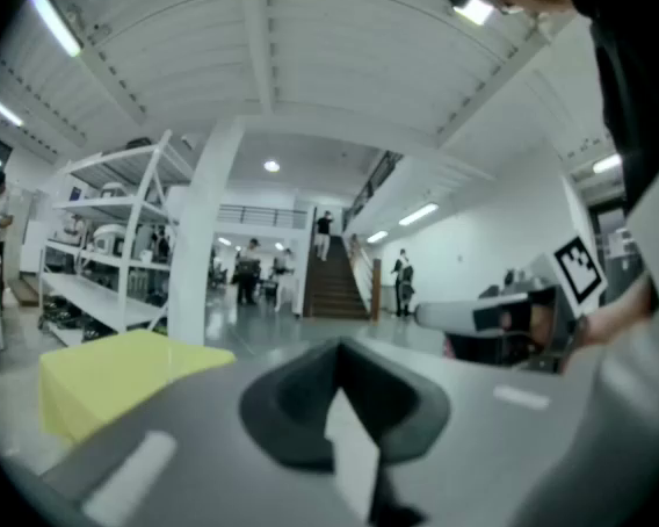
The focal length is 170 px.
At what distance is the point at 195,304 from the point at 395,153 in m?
4.188

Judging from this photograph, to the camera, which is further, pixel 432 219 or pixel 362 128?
pixel 432 219

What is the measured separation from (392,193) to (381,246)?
3.279 metres

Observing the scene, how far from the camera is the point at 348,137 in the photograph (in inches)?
65.23

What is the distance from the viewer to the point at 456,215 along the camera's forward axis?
278.7cm

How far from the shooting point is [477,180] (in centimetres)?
220.3

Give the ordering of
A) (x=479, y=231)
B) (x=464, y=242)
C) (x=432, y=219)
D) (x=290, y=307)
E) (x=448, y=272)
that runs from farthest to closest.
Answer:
(x=290, y=307), (x=432, y=219), (x=448, y=272), (x=464, y=242), (x=479, y=231)

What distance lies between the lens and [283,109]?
1.431m

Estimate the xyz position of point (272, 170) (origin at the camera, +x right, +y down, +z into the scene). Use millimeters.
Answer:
(-2362, -3769, 6379)

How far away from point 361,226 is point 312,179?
10.420 feet

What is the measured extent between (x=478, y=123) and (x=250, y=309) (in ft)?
15.177

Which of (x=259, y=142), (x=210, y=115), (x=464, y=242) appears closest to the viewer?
(x=210, y=115)

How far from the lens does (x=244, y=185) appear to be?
21.946 feet

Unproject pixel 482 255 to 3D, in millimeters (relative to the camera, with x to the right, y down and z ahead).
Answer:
(2426, -88, 2244)

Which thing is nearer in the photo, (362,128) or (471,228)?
(362,128)

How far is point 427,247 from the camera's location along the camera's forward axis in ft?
12.055

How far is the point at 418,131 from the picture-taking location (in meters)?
1.619

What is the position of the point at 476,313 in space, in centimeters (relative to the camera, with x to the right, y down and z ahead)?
(11.9, 4.3, 11.5)

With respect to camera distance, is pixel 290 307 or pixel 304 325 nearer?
pixel 304 325

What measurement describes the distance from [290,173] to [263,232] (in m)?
2.701

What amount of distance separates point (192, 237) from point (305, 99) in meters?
1.767

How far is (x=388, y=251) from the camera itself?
5620 mm

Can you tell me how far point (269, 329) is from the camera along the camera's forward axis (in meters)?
2.340
